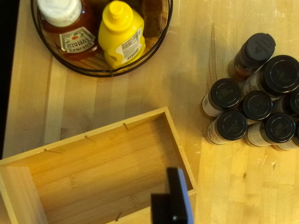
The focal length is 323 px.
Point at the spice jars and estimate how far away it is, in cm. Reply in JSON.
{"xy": [281, 75], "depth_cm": 44.8}
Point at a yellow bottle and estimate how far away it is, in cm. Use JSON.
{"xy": [121, 34], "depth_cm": 43.6}
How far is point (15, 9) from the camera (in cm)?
81.2
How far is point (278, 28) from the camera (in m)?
0.58
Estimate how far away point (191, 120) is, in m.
0.58
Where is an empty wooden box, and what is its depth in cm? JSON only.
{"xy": [80, 137], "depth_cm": 48.6}
